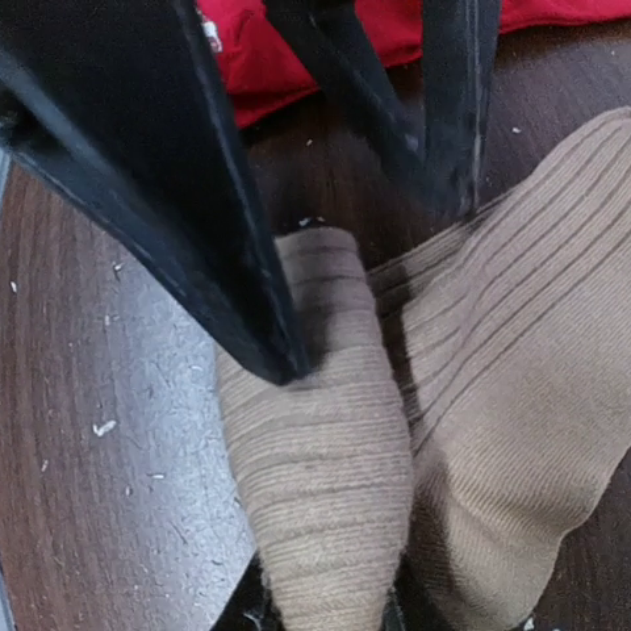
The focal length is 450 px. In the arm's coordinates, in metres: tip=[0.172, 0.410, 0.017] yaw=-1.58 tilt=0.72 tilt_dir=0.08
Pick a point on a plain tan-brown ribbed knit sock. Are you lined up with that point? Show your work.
Plain tan-brown ribbed knit sock: pixel (544, 329)
Where the gripper would land if lowered vertically: (331, 552)
Offset right in the image ≈ 0.055 m
Offset up in the image ≈ 0.050 m
Image right, in the arm's axes = (cos(yaw), sin(yaw)) = (cos(-1.58), sin(-1.58)) = (-0.009, -1.000)
Image up, in the arm's axes = (-sin(yaw), cos(yaw)) = (1.000, -0.009)
Move = offset right · image right + offset up · image up = 0.055 · (-0.009, -1.000) + 0.050 · (1.000, -0.009) = (0.050, -0.055) m
Goal = tip + move = (0.172, 0.410) + (0.050, -0.055) = (0.222, 0.355) m
Distance to move = √(0.050² + (-0.055)²) = 0.074 m
Lined up (within 0.02 m)? 0.074 ≥ 0.02, so no
